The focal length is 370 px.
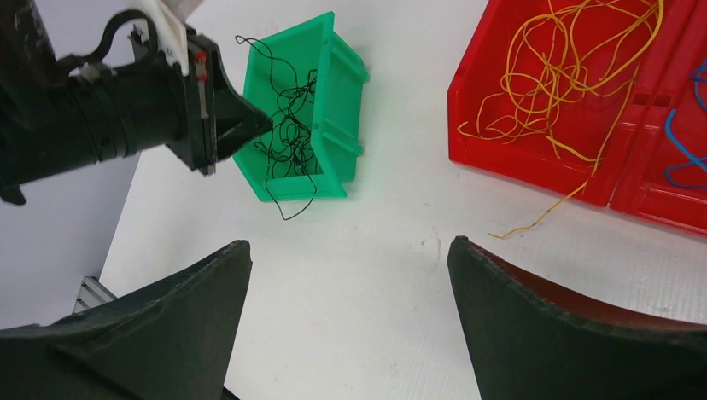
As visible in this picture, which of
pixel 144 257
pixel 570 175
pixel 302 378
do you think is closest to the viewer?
pixel 570 175

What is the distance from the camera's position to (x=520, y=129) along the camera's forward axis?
312 millimetres

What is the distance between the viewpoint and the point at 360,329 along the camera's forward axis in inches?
14.14

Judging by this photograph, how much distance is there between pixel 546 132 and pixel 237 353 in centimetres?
40.7

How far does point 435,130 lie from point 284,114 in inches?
7.56

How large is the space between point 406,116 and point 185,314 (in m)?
0.333

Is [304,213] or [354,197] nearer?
[354,197]

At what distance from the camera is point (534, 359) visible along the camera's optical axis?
8.0 centimetres

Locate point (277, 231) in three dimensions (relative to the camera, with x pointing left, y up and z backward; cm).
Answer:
(9.2, -3.9, -45.1)

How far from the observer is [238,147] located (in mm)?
331

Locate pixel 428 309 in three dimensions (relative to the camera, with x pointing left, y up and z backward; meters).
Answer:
(-0.066, -0.097, -0.328)

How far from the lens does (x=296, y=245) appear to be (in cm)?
42.9

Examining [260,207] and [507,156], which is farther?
[260,207]

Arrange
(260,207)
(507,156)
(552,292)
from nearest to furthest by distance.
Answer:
(552,292)
(507,156)
(260,207)

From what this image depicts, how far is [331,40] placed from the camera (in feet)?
1.196

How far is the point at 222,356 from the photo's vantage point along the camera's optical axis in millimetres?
116

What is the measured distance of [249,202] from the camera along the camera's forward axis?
492 millimetres

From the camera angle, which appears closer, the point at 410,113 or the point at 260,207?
the point at 410,113

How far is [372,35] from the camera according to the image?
440 mm

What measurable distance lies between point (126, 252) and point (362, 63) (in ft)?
1.730

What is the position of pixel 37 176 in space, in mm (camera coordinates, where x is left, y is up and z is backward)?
(187, 14, -216)

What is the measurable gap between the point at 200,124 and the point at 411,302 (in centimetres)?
23.2

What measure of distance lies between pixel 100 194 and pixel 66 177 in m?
0.062
